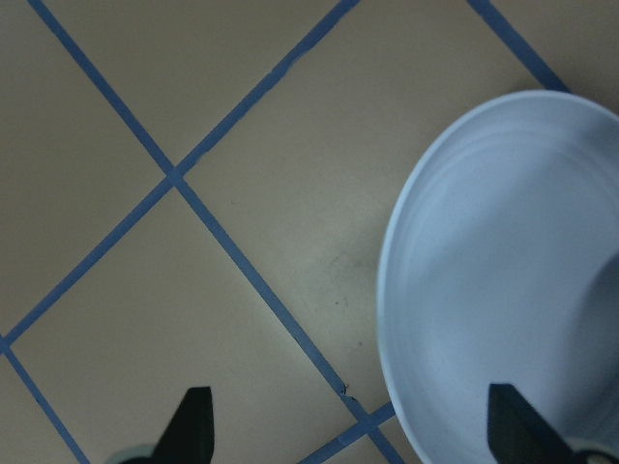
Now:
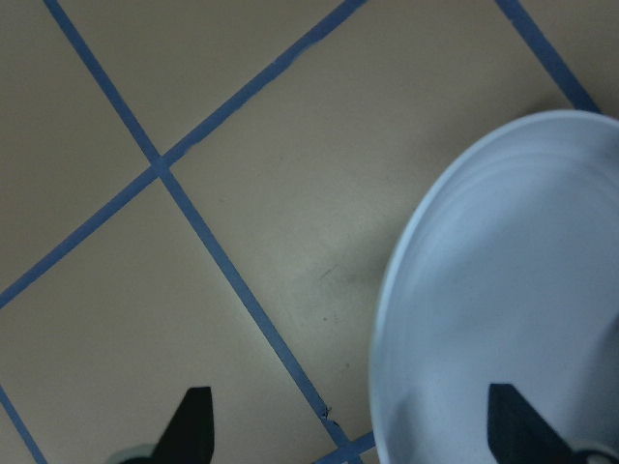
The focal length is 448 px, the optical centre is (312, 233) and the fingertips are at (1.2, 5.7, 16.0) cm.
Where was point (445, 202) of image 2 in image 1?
[430, 181]
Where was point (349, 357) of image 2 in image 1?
[361, 335]
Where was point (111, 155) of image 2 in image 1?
[128, 169]
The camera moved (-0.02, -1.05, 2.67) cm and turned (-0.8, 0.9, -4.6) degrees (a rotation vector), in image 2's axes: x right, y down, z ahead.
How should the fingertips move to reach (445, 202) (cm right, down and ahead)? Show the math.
Match in image 1: (430, 181)
Lens distortion: small
With the camera's turn undone = (430, 181) rotated by (0.8, -0.9, 4.6) degrees = (427, 184)
Disparity in x = 427 - 445 = -18 px
Pixels from centre = 427 - 312 = 115 px
Depth = (focal length · move right - pixels from centre · move ahead) / disparity = (448 · (-0.02) - 115 · 2.67) / (-18) = (-8.96 - 307.05) / (-18) = -316.01 / (-18) = 17.6 cm
Right of the camera = (x - centre x) · depth / focal length = (445 - 312) · 17.6 / 448 = 5.2 cm
Down from the camera = (y - centre y) · depth / focal length = (202 - 233) · 17.6 / 448 = -1.2 cm
From the fingertips = (right, down, depth) - fingertips = (5.2, -1.2, 17.6) - (1.2, 5.7, 16.0) = (4.0, -6.9, 1.6) cm
Would closing now pinch that exact spot? no
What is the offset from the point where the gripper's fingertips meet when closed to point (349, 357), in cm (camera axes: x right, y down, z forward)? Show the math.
Match in image 1: (361, 335)
Lens distortion: small
With the camera's turn undone = (361, 335) rotated by (0.8, -0.9, 4.6) degrees = (346, 332)
Disparity in y = 332 - 357 = -25 px
Pixels from centre = 332 - 233 = 99 px
Depth = (focal length · move down - pixels from centre · move ahead) / disparity = (448 · (-1.05) - 99 · 2.67) / (-25) = (-470.4 - 264.33) / (-25) = -734.73 / (-25) = 29.4 cm
Right of the camera = (x - centre x) · depth / focal length = (349 - 312) · 29.4 / 448 = 2.4 cm
Down from the camera = (y - centre y) · depth / focal length = (357 - 233) · 29.4 / 448 = 8.1 cm
From the fingertips = (right, down, depth) - fingertips = (2.4, 8.1, 29.4) - (1.2, 5.7, 16.0) = (1.2, 2.4, 13.4) cm
Would closing now pinch that exact spot? no
